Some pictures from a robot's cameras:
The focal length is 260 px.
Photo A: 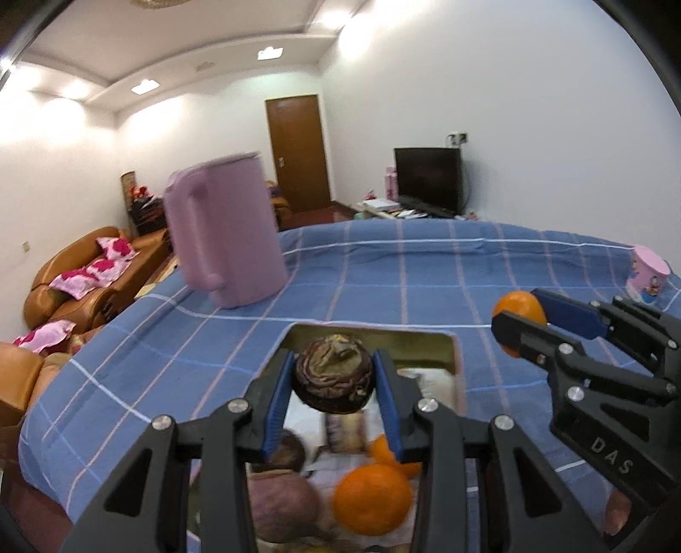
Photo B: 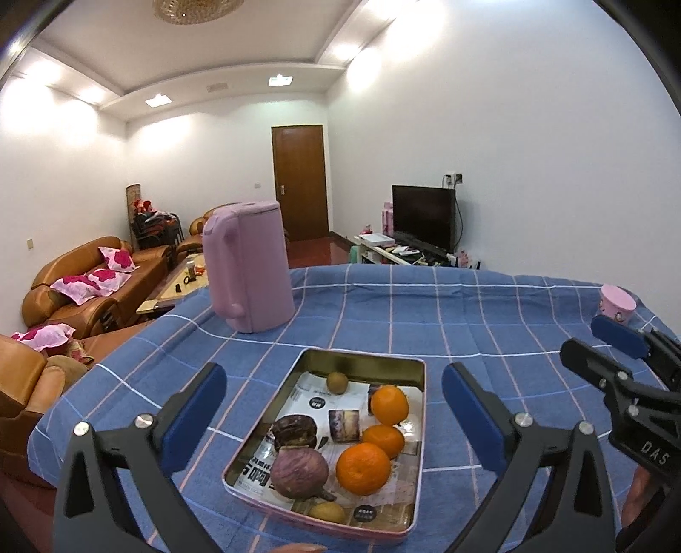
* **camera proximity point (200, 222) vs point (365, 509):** Point (365, 509).
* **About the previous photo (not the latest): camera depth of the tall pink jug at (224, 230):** 315 millimetres.
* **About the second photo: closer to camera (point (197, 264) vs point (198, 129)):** Point (197, 264).
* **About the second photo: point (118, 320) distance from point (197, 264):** 861 millimetres.
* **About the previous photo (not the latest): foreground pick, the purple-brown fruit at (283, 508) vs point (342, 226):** The purple-brown fruit at (283, 508).
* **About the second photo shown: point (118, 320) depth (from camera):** 1534 millimetres.
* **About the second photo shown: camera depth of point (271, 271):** 432 millimetres.
